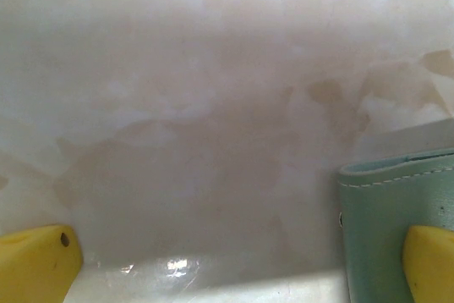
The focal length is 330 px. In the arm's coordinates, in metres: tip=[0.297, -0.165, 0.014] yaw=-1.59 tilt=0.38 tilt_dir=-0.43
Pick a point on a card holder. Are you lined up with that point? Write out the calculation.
Card holder: pixel (426, 192)
Spot straight below the gripper: (235, 233)
Offset right in the image ≈ 0.051 m
Offset up in the image ≈ 0.014 m
Image right, in the arm's axes = (cos(yaw), sin(yaw)) = (cos(-1.59), sin(-1.59)) = (-0.019, -1.000)
Image up, in the arm's axes = (-sin(yaw), cos(yaw)) = (1.000, -0.019)
Move = offset right * image right + offset up * image up = 0.051 * (-0.019, -1.000) + 0.014 * (1.000, -0.019) = (0.013, -0.051) m
Goal = tip + move = (0.297, -0.165) + (0.013, -0.051) = (0.310, -0.216) m
Distance to move = sqrt(0.013^2 + (-0.051)^2) = 0.053 m
Lined up (within 0.02 m)? 0.053 >= 0.02, so no
